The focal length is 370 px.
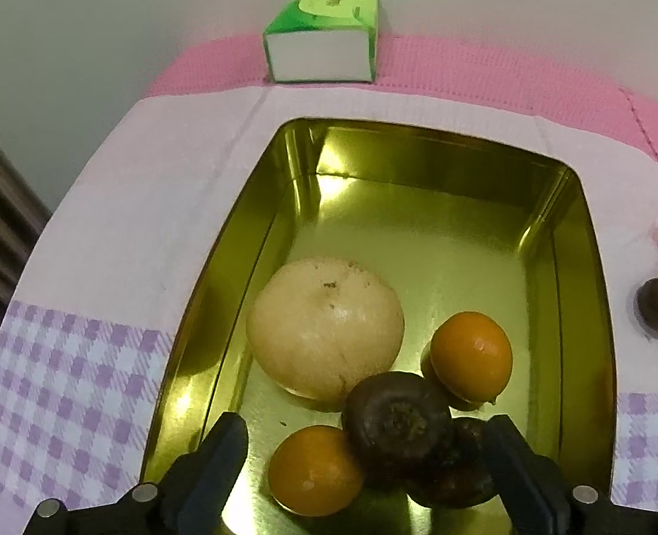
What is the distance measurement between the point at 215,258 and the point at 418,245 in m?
0.112

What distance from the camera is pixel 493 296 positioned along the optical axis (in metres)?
0.184

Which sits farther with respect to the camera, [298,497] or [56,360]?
[56,360]

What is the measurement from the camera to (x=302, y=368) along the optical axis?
133 mm

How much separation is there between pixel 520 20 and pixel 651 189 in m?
0.237

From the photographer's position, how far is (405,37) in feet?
1.199

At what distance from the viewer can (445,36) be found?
1.170ft

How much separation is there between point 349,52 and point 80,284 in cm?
27.9

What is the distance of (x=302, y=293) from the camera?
0.139 meters

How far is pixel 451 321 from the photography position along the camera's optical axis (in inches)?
5.82

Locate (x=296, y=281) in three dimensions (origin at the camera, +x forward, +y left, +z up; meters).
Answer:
(0.144, 0.012, -0.005)

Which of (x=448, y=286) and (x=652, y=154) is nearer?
(x=448, y=286)

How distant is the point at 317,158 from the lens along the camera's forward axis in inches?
8.90

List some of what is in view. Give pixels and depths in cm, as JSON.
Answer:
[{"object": "big pale round fruit", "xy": [325, 327], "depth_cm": 13.2}, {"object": "dark round fruit", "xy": [396, 427], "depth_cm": 11.6}, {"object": "gold tin", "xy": [599, 393], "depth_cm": 11.4}]

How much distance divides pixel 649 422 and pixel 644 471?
2.9 centimetres

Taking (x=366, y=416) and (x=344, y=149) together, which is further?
(x=344, y=149)

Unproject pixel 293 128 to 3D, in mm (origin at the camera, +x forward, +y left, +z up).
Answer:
(203, 22, 81)

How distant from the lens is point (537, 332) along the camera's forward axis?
0.562ft
